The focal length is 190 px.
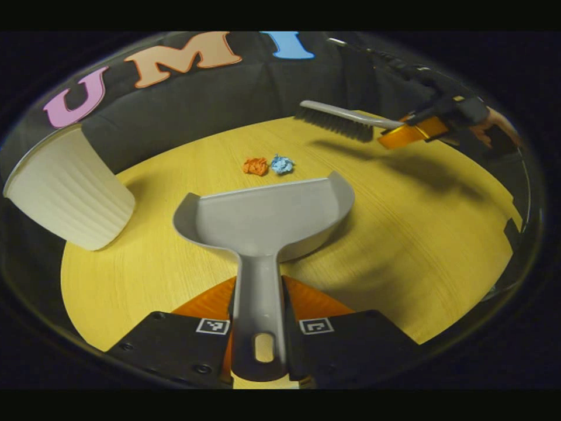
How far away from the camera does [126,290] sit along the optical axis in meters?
0.164

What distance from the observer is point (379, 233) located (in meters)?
0.201

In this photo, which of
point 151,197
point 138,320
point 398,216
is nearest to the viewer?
point 138,320

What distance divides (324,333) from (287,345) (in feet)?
0.061

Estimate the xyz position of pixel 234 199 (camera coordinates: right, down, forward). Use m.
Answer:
(-0.057, -0.016, 0.223)

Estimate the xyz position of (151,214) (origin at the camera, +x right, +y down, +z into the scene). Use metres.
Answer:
(-0.224, 0.007, 0.269)

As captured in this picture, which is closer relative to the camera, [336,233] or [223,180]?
[336,233]

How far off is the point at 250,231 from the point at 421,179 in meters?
0.312

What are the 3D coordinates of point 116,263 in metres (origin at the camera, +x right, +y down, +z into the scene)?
(-0.254, 0.094, 0.197)

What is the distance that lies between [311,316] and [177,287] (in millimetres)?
168

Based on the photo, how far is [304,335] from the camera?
60 millimetres

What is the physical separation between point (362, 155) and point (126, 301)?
476 millimetres

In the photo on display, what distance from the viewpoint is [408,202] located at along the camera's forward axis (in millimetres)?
231

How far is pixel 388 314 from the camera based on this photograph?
13.2cm

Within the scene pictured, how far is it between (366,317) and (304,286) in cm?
5.4

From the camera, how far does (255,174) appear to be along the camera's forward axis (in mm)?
313

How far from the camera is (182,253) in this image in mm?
209

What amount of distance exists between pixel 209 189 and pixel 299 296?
0.255m

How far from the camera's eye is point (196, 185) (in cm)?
31.3

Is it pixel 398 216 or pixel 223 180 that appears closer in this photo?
pixel 398 216

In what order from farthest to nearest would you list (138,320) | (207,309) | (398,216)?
(398,216) > (138,320) > (207,309)

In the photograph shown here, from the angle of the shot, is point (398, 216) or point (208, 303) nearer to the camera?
point (208, 303)

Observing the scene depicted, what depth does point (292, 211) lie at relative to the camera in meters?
0.205
